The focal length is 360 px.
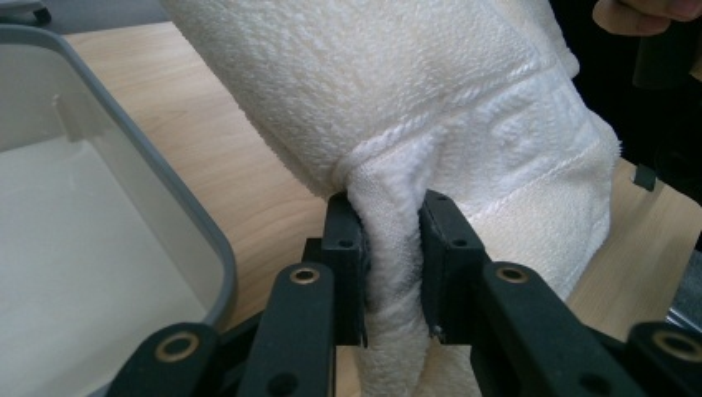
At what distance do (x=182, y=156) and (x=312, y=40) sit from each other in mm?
262

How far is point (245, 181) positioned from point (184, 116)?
4.10 inches

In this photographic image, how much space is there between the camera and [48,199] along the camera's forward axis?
9.92 inches

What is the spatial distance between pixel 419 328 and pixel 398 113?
0.055 m

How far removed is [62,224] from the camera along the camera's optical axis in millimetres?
241

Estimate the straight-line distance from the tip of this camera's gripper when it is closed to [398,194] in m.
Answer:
0.025

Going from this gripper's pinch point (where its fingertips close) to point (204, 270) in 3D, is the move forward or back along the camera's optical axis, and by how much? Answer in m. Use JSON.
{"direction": "forward", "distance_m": 0.072}

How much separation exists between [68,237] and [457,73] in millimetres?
262

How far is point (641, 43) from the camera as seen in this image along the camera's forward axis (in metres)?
0.188

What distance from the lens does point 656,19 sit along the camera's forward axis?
17.2 cm

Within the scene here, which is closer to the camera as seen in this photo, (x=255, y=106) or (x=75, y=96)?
(x=255, y=106)

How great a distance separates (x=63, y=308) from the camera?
0.207 meters

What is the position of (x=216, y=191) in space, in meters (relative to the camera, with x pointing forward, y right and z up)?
(0.289, -0.109, 0.006)

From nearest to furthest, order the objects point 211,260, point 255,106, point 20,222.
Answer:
point 255,106
point 211,260
point 20,222

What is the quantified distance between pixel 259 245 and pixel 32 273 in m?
0.135

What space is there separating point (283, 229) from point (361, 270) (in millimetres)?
200

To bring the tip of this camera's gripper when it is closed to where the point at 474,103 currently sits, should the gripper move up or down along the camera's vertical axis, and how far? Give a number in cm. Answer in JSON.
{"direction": "up", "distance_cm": 3.7}

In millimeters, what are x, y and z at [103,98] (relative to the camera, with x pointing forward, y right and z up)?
(207, -144, 58)

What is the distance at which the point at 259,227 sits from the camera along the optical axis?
27.2 centimetres

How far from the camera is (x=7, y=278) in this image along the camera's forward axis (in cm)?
21.2

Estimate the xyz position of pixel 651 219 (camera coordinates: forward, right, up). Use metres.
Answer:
(0.365, 0.307, -0.021)

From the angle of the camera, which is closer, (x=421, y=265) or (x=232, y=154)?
(x=421, y=265)

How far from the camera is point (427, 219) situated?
0.088 metres

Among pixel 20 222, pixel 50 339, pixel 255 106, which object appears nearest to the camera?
pixel 255 106

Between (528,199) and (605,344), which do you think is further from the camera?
(528,199)

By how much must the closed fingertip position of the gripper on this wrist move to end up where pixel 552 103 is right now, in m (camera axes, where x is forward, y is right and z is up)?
(0.022, 0.066, 0.044)

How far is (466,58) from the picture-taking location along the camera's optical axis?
0.107 m
